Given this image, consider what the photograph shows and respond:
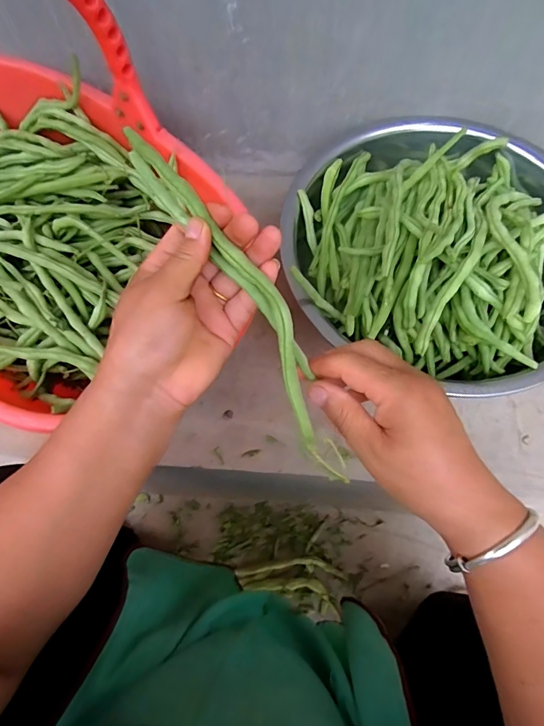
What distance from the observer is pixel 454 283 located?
1.259ft

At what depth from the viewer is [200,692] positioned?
330 mm

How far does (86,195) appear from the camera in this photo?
472 millimetres

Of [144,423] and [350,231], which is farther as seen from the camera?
[350,231]

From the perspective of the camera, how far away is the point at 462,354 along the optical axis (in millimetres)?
454

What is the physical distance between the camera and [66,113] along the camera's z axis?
49.3cm

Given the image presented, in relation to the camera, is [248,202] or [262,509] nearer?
[248,202]

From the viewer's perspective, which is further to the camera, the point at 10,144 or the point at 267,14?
the point at 10,144

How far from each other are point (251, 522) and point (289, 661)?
33.3 cm

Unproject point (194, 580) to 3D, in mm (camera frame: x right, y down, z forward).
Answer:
(-93, 262, 506)

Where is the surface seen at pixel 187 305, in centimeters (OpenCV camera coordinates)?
(-4.9, -3.3, 24.3)

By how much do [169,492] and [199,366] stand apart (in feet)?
1.832

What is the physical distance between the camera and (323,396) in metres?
0.263

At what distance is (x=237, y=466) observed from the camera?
1.576 ft

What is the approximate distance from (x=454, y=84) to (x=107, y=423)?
51.6cm

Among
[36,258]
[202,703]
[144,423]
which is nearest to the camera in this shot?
[144,423]

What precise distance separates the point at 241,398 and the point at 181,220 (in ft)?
0.915

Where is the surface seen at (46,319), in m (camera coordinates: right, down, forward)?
(-0.207, -0.040, 0.385)

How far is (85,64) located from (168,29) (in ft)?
0.441

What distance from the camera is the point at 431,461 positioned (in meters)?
0.227

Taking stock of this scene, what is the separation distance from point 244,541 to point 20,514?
1.685ft

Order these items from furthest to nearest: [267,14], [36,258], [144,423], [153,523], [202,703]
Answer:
[153,523] > [267,14] > [36,258] > [202,703] > [144,423]

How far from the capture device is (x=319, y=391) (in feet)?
0.867
